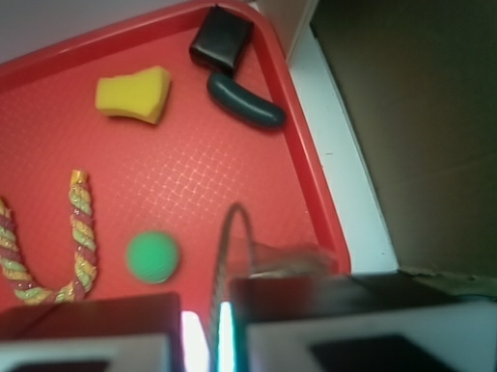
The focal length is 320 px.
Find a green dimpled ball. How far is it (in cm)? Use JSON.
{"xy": [151, 255], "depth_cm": 23.5}
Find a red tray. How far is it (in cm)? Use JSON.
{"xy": [8, 131], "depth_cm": 25.6}
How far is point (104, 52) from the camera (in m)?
0.26
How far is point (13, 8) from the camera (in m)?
0.20
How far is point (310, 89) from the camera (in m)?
0.26
